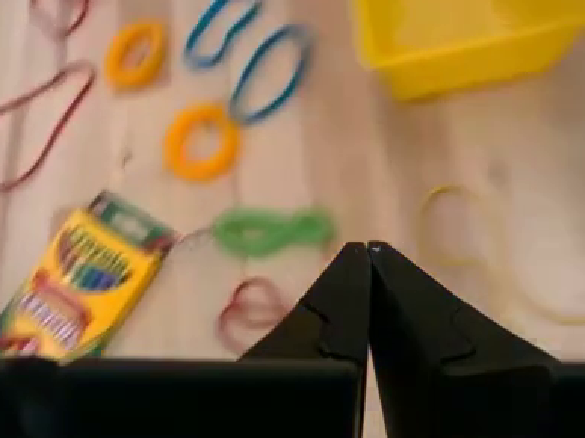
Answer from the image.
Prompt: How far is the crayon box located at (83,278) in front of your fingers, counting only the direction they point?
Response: Roughly 15.0 centimeters

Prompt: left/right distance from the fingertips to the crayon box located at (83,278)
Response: Left: 14.8 centimeters

